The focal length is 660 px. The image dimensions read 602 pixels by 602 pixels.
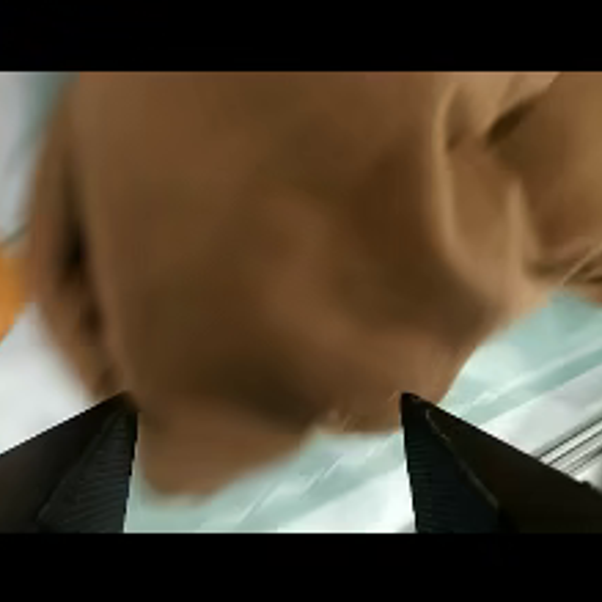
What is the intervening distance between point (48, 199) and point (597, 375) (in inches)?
16.53

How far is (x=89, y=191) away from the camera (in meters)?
0.186

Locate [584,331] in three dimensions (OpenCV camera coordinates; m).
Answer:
(0.185, 0.020, 0.438)

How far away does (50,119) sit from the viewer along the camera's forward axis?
0.571 ft

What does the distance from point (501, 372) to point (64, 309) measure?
10.54 inches

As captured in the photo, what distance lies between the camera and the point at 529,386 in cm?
41.4

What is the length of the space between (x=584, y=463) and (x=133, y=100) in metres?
0.470

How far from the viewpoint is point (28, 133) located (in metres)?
0.172

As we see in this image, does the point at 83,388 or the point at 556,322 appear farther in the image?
the point at 556,322

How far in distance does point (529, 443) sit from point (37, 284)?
0.357 m

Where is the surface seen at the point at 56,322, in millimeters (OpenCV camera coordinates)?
(-73, 7, 195)

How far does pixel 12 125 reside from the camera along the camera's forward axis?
168mm

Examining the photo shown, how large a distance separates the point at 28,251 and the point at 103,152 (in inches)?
1.36

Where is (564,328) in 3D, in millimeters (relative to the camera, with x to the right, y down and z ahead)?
(165, 17, 418)

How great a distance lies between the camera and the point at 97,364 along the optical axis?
0.209 meters

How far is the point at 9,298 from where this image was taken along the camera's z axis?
18.2 centimetres

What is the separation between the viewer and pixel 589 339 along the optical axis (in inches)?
17.64

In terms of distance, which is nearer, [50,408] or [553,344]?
[50,408]

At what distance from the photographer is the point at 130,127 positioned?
0.611 feet

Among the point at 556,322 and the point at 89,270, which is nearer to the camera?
the point at 89,270
